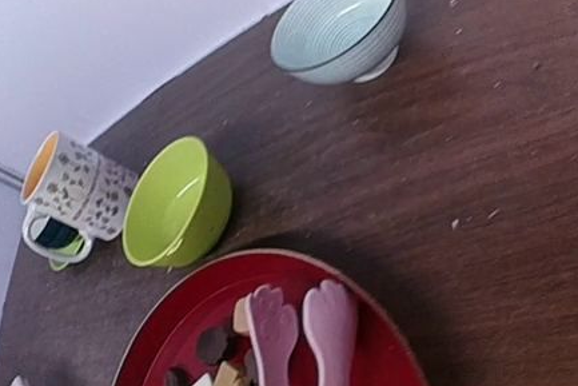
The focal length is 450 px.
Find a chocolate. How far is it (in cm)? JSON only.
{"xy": [214, 347], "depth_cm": 29.5}
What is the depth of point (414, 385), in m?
0.22
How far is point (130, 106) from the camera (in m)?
0.67
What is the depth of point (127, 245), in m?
0.36
